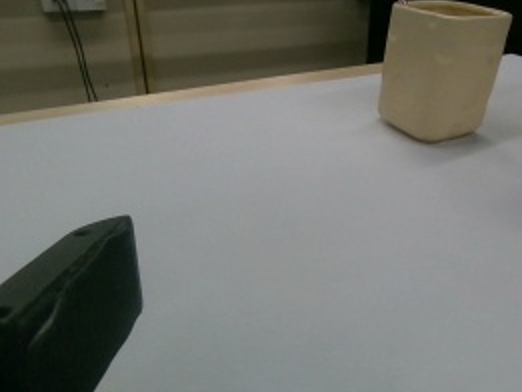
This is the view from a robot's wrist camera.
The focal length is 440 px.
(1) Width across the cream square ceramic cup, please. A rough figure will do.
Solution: Around 10 cm
